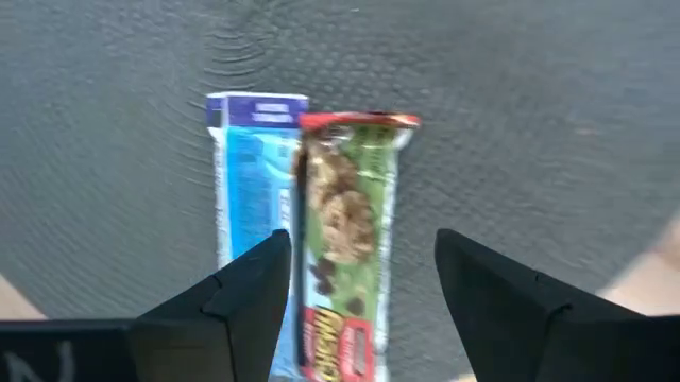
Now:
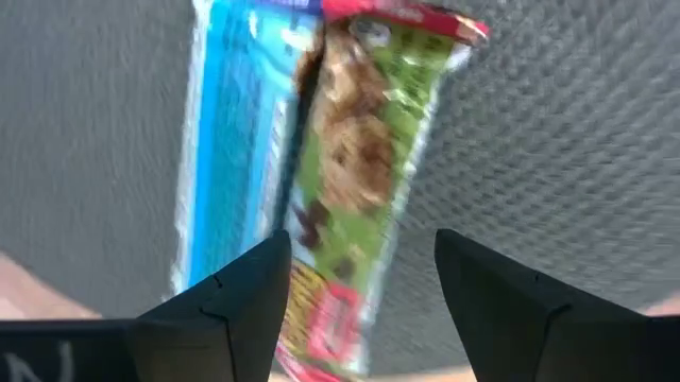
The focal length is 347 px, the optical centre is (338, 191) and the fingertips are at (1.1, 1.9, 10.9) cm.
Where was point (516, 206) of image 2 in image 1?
[477, 231]
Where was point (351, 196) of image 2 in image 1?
[348, 250]
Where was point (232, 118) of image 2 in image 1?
[251, 207]
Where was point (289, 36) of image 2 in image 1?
[282, 145]
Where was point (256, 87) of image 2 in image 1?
[265, 183]
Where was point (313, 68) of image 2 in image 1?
[303, 164]
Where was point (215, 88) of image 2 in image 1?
[236, 188]
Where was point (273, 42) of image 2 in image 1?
[272, 151]
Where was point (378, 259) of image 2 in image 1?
[380, 292]
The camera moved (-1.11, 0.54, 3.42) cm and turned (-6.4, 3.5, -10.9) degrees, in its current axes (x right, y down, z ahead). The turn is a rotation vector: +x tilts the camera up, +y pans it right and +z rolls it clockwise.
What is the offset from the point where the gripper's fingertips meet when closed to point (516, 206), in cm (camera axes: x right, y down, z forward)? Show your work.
Match in image 1: (477, 231)
Lens distortion: small
Without the rotation = (477, 231) rotated by (6.4, -3.5, 10.9) degrees = (446, 215)
Disparity in x = 446 - 516 = -70 px
Pixels from centre = 446 - 338 = 108 px
Depth = (focal length * move right - pixels from centre * move ahead) / disparity = (347 * (-1.11) - 108 * 3.42) / (-70) = (-385.17 - 369.36) / (-70) = -754.53 / (-70) = 10.8 cm
Right of the camera = (x - centre x) * depth / focal length = (516 - 338) * 10.8 / 347 = 5.5 cm
Down from the camera = (y - centre y) * depth / focal length = (206 - 191) * 10.8 / 347 = 0.5 cm
From the fingertips = (right, down, depth) - fingertips = (5.5, 0.5, 10.8) - (1.1, 1.9, 10.9) = (4.4, -1.4, -0.1) cm
Between the fingers? maybe
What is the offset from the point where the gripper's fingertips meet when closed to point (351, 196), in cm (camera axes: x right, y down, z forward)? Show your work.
Match in image 1: (348, 250)
Lens distortion: small
Without the rotation = (348, 250) rotated by (6.4, -3.5, 10.9) degrees = (319, 210)
Disparity in x = 319 - 351 = -32 px
Pixels from centre = 319 - 338 = -19 px
Depth = (focal length * move right - pixels from centre * move ahead) / disparity = (347 * (-1.11) - (-19) * 3.42) / (-32) = (-385.17 - (-64.98)) / (-32) = -320.19 / (-32) = 10.0 cm
Right of the camera = (x - centre x) * depth / focal length = (351 - 338) * 10.0 / 347 = 0.4 cm
Down from the camera = (y - centre y) * depth / focal length = (196 - 191) * 10.0 / 347 = 0.1 cm
From the fingertips = (right, down, depth) - fingertips = (0.4, 0.1, 10.0) - (1.1, 1.9, 10.9) = (-0.7, -1.8, -0.9) cm
Between the fingers? no
